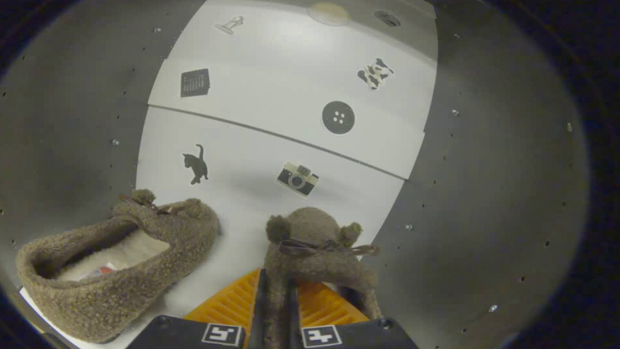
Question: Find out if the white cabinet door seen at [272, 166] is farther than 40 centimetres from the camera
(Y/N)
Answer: N

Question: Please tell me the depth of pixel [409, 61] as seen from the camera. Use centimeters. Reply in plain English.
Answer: The camera sees pixel [409, 61] at a depth of 23.3 centimetres.

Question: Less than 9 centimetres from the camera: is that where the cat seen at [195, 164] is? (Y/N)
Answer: N

